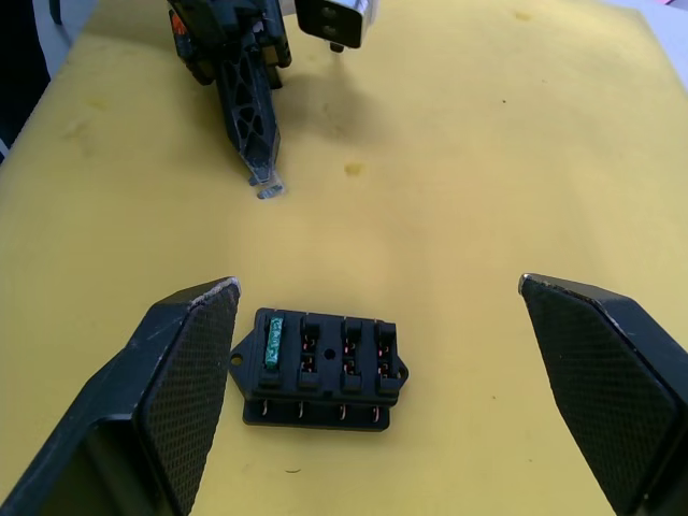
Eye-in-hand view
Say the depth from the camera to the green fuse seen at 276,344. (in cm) 16.3
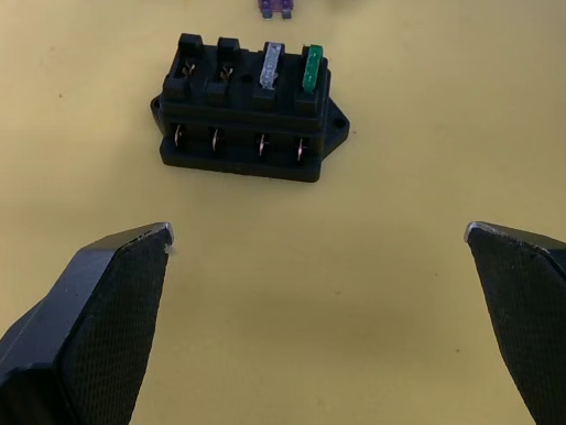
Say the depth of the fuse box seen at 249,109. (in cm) 15.2
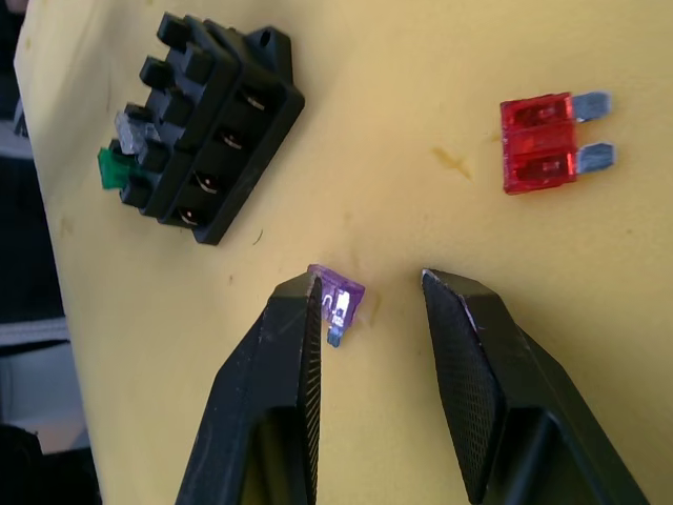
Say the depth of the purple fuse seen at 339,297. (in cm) 10.7
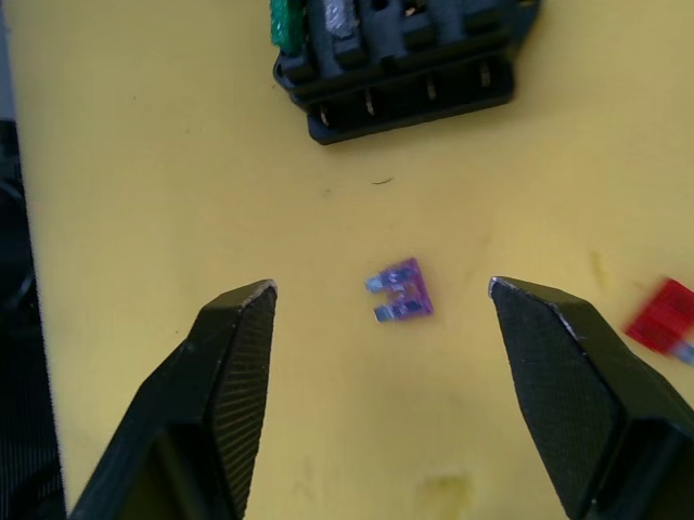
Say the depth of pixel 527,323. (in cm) 8.9
